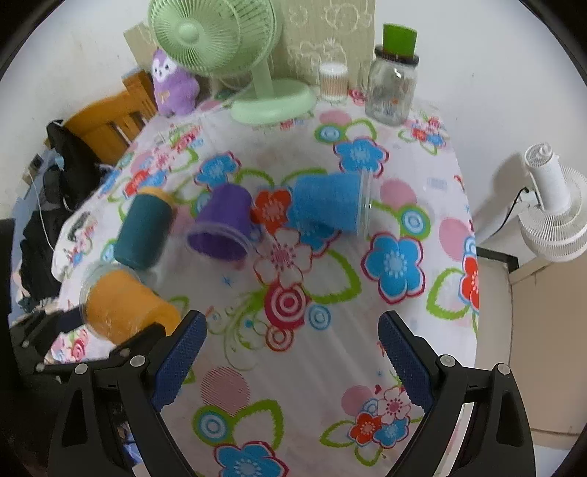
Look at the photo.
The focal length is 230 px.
[INFO] the spot at pixel x=467, y=143 z-depth (inches): 16
[INFO] the spot at pixel x=295, y=423 depth from viewpoint (inches): 7
[INFO] range to the small holder at x=332, y=81 (inches): 13
[INFO] the purple cup at x=224, y=224 vs the dark teal cup at x=143, y=228 nearer camera: purple cup
[INFO] lens-to-purple plush at x=172, y=84 distance (inches): 14
[INFO] camera-to-blue cup at x=328, y=207 distance (inches): 9
[INFO] nearer the camera, the spot at pixel x=455, y=330 or the spot at pixel x=398, y=115: spot at pixel x=455, y=330
[INFO] the spot at pixel x=266, y=177 to the spot at pixel x=468, y=354 depth separation (inches): 5
